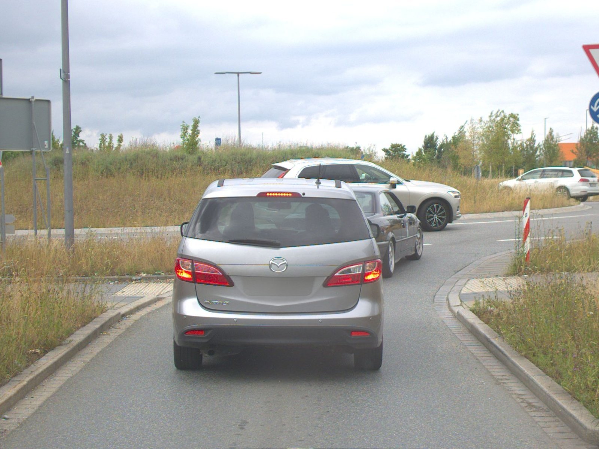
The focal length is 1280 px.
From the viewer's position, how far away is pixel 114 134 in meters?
44.5

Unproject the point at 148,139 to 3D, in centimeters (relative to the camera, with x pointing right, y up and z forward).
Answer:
(-529, 297, 4482)

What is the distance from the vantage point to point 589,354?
9449 millimetres

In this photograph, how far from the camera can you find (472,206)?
34577 millimetres

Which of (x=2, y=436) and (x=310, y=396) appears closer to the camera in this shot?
(x=2, y=436)

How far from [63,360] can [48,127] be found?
38.6 ft

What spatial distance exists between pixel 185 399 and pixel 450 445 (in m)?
2.47

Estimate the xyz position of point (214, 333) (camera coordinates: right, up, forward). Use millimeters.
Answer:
(-658, -841, 9905)

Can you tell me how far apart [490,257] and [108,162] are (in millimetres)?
19281

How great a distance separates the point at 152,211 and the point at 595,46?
14.5 metres

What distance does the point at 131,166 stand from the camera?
127 feet

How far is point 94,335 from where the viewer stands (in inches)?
480

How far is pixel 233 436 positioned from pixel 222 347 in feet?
5.95

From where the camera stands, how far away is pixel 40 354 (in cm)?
1084

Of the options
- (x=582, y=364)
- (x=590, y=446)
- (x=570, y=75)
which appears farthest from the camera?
(x=570, y=75)

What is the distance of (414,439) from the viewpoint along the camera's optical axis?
8.04 meters

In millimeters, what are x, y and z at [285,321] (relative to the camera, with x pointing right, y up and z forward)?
(-105, -742, 9899)

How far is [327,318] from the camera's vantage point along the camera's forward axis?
390 inches

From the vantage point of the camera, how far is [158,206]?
33.9m

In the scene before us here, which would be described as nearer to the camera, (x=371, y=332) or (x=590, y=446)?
(x=590, y=446)

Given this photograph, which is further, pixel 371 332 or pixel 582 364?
pixel 371 332

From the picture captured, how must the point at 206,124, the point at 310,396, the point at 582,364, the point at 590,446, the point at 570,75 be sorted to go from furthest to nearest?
the point at 206,124
the point at 570,75
the point at 310,396
the point at 582,364
the point at 590,446

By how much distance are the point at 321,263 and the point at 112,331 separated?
3.80 m
